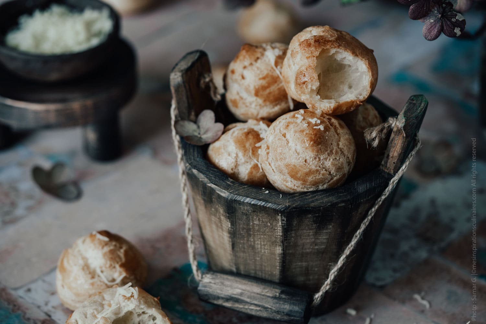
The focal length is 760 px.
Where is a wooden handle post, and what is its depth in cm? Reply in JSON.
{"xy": [405, 133], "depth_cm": 33.1}
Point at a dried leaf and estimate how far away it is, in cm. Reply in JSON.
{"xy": [57, 182], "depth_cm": 45.9}
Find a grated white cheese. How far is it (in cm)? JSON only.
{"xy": [60, 31], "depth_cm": 46.8}
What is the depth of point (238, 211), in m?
0.336
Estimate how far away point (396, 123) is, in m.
0.332
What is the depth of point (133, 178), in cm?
47.1
